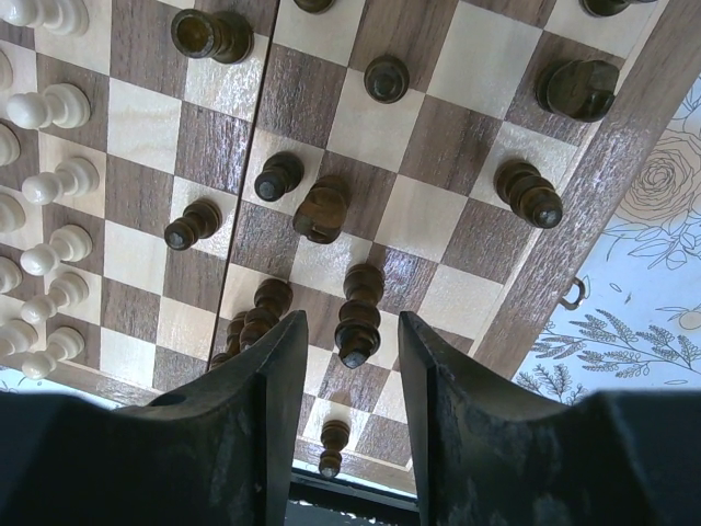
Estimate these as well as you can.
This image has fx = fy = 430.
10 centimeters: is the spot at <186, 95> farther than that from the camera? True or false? true
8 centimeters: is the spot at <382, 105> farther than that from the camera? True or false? true
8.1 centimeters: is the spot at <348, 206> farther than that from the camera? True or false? true
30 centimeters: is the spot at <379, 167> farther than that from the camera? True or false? false
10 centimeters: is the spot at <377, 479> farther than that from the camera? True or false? true
